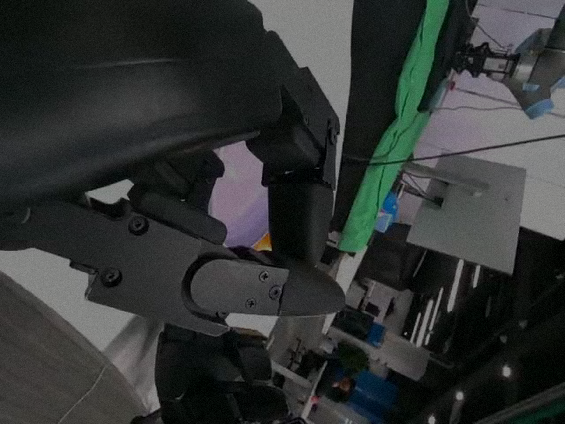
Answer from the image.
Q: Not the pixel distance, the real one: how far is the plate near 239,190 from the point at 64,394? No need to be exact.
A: 1.3 m
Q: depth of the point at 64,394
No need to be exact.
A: 1.2 m
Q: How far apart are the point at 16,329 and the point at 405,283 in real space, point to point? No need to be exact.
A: 1.9 m
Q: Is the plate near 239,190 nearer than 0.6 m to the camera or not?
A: yep
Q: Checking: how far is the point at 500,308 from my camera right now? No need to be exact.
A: 3.9 m
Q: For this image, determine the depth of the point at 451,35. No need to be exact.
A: 0.8 m
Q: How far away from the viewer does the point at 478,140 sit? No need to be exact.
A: 1.8 m
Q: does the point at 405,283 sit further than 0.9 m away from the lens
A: yep
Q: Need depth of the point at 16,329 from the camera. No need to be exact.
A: 1.0 m
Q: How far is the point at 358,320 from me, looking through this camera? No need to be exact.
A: 4.7 m
